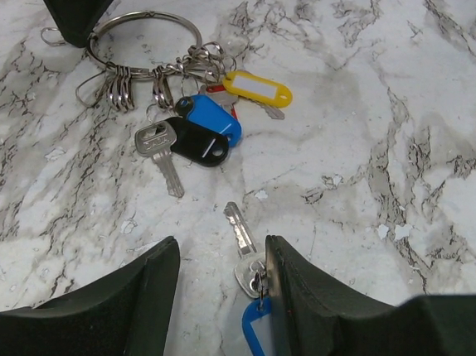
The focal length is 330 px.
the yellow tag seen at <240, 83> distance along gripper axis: 121 millimeters
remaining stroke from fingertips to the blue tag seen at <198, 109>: 91 millimeters
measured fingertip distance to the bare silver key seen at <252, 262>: 21 millimeters
